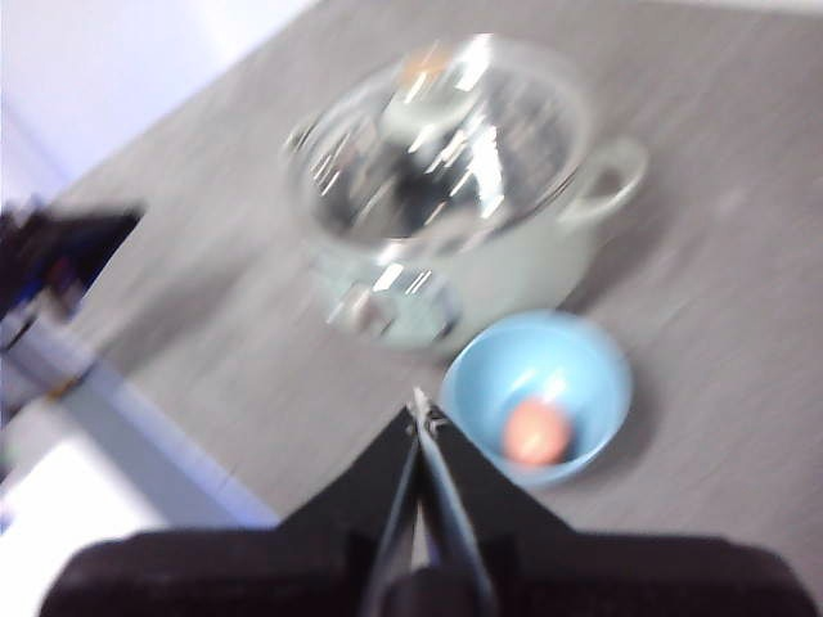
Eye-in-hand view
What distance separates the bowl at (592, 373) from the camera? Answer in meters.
0.420 m

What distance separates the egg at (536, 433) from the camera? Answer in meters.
0.393 m

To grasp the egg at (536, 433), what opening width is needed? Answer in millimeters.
44 mm

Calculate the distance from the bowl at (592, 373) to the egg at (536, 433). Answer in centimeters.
6.5 cm

